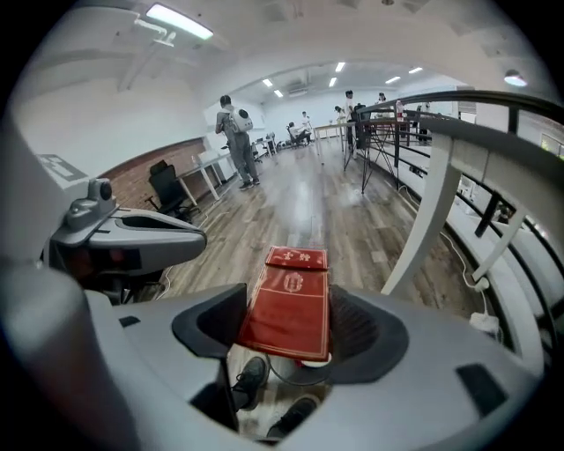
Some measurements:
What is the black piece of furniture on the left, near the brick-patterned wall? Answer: An office chair.
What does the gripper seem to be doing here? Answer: It seems to be holding a red and gold packet between its jaws.
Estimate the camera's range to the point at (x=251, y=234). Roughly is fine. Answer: I'd say 1.25 meters.
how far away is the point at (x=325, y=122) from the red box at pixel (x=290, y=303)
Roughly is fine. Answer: That's roughly 6.86 meters.
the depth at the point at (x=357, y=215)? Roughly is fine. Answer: 1.08 meters from the camera.
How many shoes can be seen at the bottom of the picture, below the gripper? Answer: Two shoes.
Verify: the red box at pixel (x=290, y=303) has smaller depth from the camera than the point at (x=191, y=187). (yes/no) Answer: yes
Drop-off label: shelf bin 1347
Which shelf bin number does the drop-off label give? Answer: The drop-off label gives shelf bin 1347.
